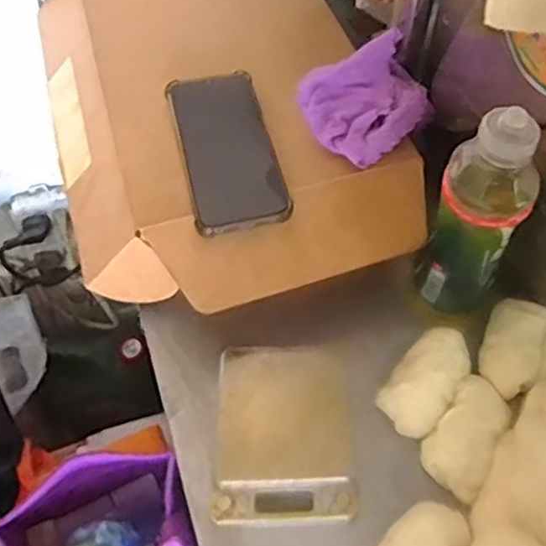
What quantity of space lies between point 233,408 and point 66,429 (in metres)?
0.887

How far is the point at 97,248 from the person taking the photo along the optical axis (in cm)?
60.7

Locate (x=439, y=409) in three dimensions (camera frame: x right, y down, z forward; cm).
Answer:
(13.2, 10.4, 54.6)

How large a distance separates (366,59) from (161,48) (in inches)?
8.03

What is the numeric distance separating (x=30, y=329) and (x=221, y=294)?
507mm

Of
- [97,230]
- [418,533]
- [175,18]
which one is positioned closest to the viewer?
[418,533]

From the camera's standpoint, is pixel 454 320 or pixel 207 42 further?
pixel 207 42

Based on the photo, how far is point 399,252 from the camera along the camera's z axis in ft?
1.868

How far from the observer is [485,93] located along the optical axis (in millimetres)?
514

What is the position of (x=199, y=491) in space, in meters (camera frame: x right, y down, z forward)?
(-0.052, 0.155, 0.545)

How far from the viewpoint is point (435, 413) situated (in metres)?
0.544

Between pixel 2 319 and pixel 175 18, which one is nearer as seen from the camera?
pixel 175 18

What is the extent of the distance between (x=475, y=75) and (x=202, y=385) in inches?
13.34

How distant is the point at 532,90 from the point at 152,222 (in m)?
0.310

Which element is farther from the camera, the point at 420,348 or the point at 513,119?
the point at 420,348

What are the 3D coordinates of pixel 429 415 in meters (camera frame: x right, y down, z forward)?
(0.123, 0.107, 0.543)

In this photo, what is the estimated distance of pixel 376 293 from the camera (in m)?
0.712

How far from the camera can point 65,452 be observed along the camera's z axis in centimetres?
94.3

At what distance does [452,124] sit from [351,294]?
21.3 cm

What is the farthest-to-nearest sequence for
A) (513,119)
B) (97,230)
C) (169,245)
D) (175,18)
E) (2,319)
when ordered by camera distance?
1. (2,319)
2. (175,18)
3. (97,230)
4. (169,245)
5. (513,119)

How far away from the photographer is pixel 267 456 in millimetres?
543

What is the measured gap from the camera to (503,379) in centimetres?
55.6

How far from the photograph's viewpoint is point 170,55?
0.646 meters
